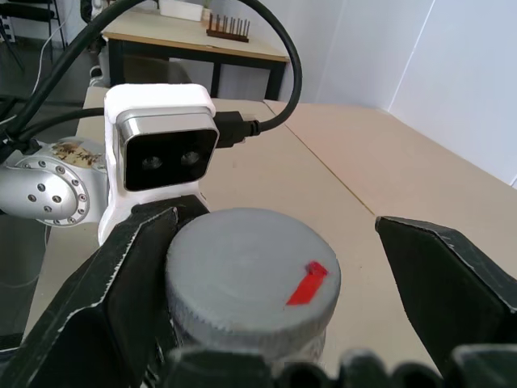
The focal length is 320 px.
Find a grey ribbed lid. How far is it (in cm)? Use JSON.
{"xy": [237, 262], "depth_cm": 8.0}
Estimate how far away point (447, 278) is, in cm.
6.9
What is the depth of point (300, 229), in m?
0.092
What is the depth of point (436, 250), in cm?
7.3
